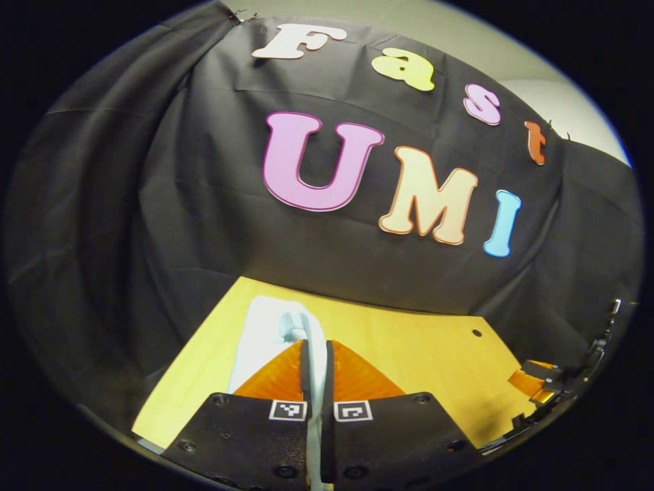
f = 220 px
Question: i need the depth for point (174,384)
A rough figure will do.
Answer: about 26 cm

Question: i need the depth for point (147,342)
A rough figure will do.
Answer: about 55 cm

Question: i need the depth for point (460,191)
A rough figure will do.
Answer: about 59 cm

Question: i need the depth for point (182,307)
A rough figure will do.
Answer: about 72 cm

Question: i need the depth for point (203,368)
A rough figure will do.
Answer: about 34 cm

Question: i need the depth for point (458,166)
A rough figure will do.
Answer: about 57 cm

